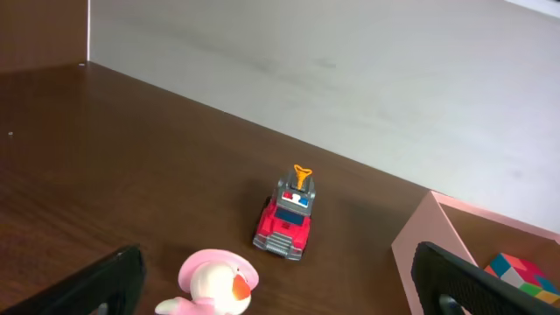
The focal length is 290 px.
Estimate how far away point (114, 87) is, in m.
0.58
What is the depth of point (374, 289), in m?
0.33
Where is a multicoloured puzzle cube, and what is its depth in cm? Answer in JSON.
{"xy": [516, 270], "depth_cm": 35.8}
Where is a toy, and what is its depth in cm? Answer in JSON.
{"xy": [284, 223], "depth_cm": 31.3}
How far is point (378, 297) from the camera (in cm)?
32.3
